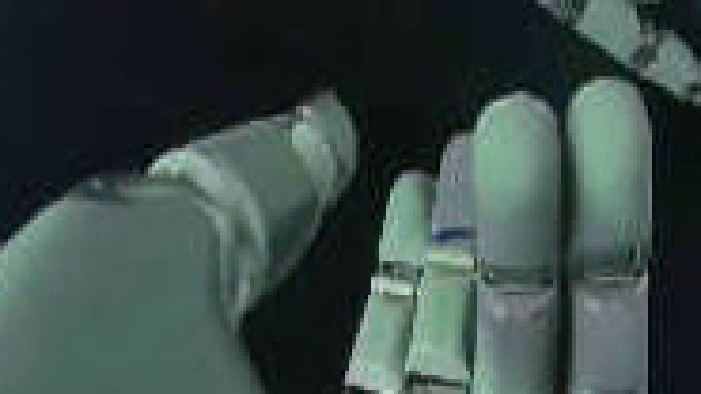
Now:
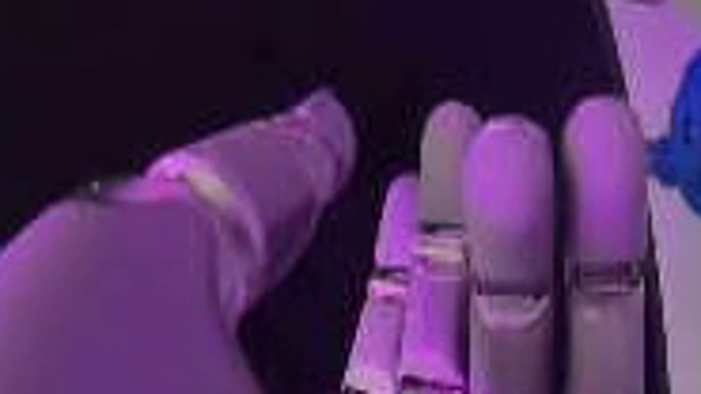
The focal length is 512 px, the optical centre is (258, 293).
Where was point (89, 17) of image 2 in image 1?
out of view
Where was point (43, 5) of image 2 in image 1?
out of view
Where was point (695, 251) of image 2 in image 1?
out of view
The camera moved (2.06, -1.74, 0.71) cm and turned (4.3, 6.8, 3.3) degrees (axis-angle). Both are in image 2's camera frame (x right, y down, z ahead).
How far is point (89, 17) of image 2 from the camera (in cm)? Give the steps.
Same point in image 1: out of view, so can't triangulate
Depth ≈ 91.5 cm
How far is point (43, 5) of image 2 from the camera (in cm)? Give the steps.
Same point in image 1: out of view, so can't triangulate
Depth ≈ 96.6 cm
